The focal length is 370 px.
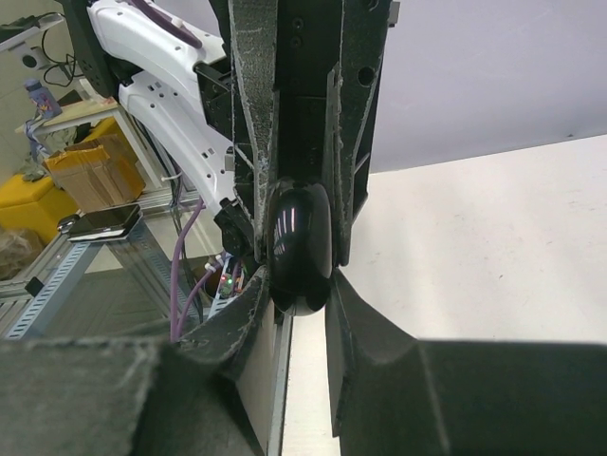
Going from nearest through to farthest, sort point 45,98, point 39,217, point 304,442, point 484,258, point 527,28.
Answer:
point 304,442 < point 484,258 < point 527,28 < point 45,98 < point 39,217

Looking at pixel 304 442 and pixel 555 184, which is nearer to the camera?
pixel 304 442

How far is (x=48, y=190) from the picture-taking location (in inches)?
83.89

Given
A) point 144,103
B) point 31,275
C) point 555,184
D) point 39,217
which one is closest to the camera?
point 144,103

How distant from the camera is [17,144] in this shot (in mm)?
2299

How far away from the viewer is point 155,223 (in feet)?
2.82

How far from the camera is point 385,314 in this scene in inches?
18.29

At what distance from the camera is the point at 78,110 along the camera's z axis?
73.23 inches

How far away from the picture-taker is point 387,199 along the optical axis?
2.102 feet

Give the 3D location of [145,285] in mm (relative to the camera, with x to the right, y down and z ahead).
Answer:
(-454, 156, 1048)

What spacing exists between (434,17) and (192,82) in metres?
0.47

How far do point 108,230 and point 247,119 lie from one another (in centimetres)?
71.4

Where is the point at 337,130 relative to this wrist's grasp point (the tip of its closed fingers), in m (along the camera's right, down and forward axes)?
(0.015, -0.058, 0.000)

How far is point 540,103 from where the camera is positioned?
0.69 m

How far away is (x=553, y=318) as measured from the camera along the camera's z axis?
0.41 meters

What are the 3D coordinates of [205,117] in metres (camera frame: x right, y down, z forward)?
(-0.089, -0.102, 0.330)

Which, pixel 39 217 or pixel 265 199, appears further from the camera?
pixel 39 217

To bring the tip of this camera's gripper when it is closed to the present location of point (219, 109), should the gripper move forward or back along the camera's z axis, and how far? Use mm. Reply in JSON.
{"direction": "forward", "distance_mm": 162}

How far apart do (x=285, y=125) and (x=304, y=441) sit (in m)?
0.32

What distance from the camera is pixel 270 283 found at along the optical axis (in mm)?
123

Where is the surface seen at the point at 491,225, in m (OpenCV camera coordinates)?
(0.273, -0.007, 0.536)

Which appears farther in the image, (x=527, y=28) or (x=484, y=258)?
(x=527, y=28)

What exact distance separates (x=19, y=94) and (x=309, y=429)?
2811 millimetres

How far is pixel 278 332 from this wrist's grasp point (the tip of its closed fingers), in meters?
0.36

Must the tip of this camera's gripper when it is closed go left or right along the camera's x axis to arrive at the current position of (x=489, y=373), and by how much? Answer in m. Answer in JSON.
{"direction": "right", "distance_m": 0.018}

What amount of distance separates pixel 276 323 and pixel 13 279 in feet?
1.88

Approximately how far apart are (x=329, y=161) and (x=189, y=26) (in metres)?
0.30
